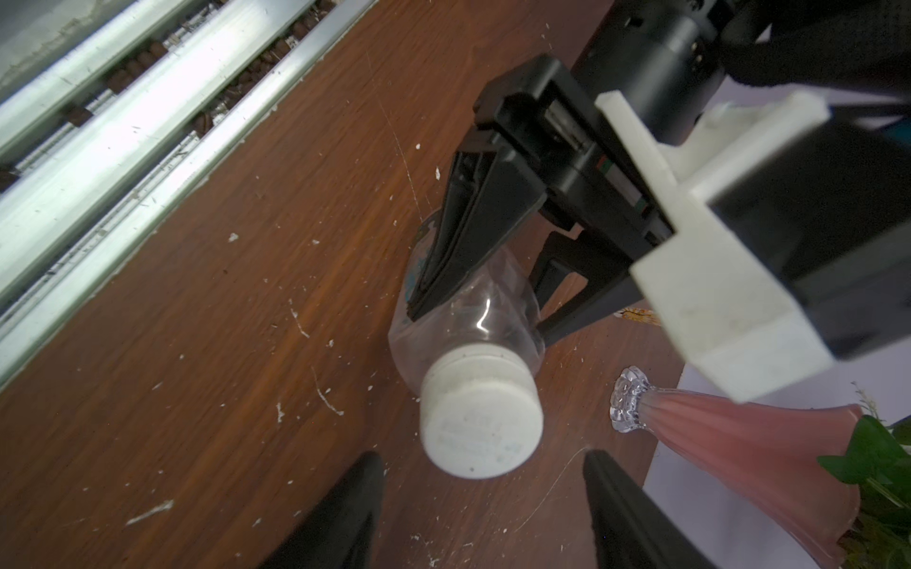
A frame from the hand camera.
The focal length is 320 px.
Could you work out how the pink vase at x=754, y=445 must move to reach the white cap at x=482, y=416, in terms of the camera's left/right, up/down and forward/back?
A. left 28.9 centimetres, down 11.5 centimetres, back 22.8 centimetres B. right 28.9 centimetres, down 11.5 centimetres, back 22.8 centimetres C. left 28.9 centimetres, up 11.5 centimetres, back 22.8 centimetres D. right 28.9 centimetres, up 11.5 centimetres, back 22.8 centimetres
Answer: C
Would the gripper, opening to 2 centimetres, be too small for the white cap at x=482, y=416?
A. No B. Yes
Answer: B
